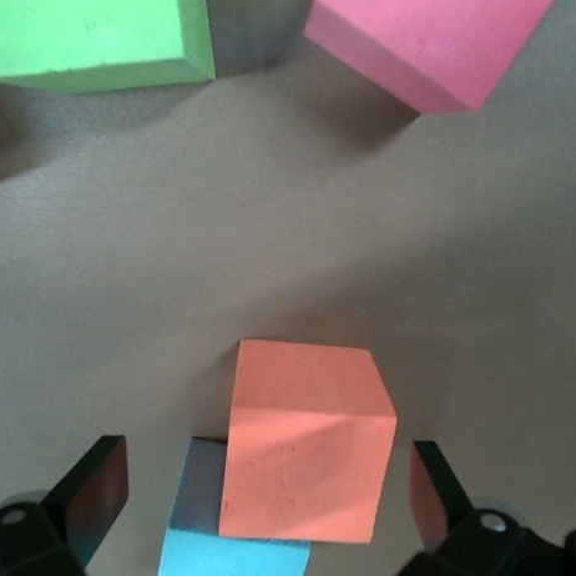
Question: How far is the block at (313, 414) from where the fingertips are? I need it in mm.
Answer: 24 mm

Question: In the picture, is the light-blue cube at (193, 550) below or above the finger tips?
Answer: below

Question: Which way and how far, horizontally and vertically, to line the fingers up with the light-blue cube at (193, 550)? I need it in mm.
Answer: 32 mm left, then 47 mm down

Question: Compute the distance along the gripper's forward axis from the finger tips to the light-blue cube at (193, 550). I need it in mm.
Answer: 23 mm

